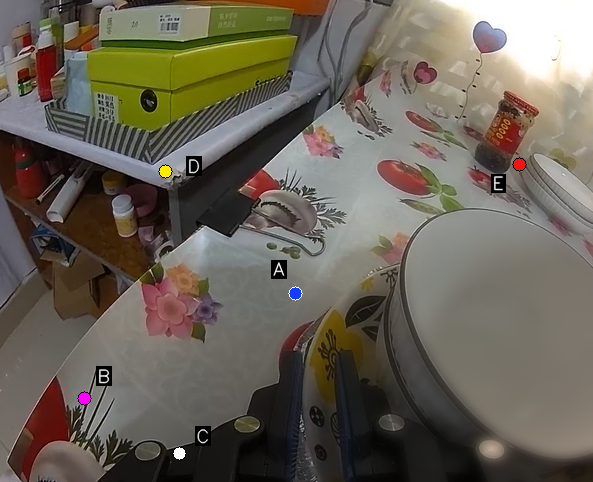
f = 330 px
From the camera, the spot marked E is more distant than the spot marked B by 17 inches.
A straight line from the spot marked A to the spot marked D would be 7 inches long.
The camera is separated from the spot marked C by 3 inches.
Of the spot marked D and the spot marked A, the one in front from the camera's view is the spot marked A.
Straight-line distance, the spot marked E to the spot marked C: 28 inches.
